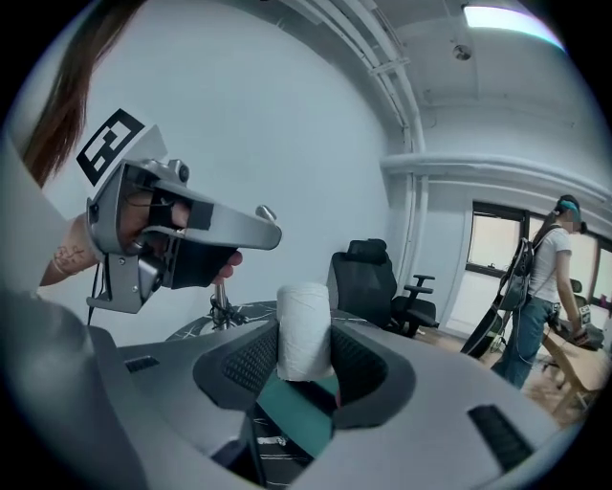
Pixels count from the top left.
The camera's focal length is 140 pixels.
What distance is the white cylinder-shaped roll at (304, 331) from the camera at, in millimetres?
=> 94 mm
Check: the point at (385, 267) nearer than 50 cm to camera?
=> no
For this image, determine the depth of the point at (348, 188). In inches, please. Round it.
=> 46 in
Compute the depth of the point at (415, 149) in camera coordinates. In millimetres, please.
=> 1395 mm
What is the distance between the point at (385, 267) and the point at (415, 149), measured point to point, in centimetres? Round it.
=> 165 cm
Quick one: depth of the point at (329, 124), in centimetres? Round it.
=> 89 cm
